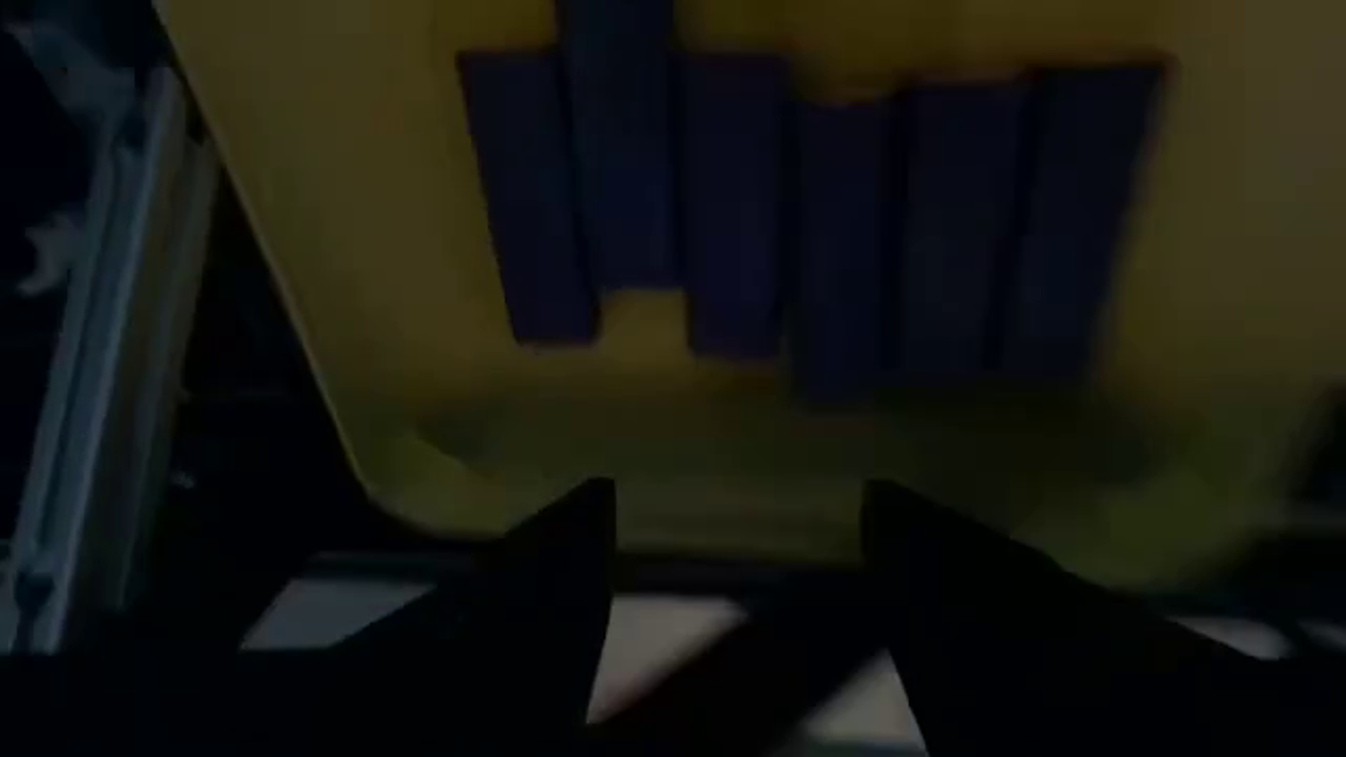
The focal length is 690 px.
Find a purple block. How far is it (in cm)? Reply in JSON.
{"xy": [512, 80], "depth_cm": 11.2}
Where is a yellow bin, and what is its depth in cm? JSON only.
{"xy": [1128, 472], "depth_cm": 13.5}
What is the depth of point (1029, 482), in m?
0.14
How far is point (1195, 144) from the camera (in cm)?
10.7
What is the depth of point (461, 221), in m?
0.14
